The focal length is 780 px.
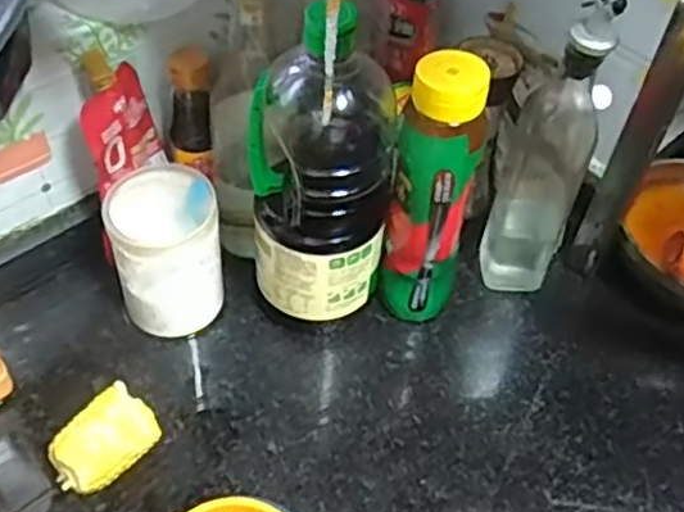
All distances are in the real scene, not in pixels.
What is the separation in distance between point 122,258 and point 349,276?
0.581 ft

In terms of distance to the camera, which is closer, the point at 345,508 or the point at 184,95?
the point at 345,508

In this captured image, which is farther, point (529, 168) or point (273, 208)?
point (529, 168)

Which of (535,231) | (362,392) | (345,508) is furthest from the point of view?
(535,231)

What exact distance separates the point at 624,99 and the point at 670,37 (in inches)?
4.82

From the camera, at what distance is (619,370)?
68.5 cm

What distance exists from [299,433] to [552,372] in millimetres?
225

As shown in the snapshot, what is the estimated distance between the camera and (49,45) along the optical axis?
0.593 metres

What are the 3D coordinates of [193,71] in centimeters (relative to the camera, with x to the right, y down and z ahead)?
(-12.0, -15.0, 63.4)

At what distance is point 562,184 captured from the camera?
0.681 metres

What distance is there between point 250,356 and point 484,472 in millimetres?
213

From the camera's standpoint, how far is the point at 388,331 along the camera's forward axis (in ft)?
2.278

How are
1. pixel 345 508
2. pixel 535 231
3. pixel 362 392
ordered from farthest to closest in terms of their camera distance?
pixel 535 231 → pixel 362 392 → pixel 345 508

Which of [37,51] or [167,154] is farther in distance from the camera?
[167,154]

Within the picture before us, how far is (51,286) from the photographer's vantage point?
69.2cm

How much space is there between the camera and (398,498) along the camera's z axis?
0.594 meters

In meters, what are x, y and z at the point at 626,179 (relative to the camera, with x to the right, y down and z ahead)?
(0.246, -0.066, 0.663)

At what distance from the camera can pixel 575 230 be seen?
29.27 inches

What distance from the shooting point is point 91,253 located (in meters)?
0.704

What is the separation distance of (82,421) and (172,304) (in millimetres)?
118

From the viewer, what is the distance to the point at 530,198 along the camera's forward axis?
70.6 centimetres

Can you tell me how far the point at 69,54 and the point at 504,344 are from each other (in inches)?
16.98

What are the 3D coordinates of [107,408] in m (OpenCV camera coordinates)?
(-0.165, 0.107, 0.565)
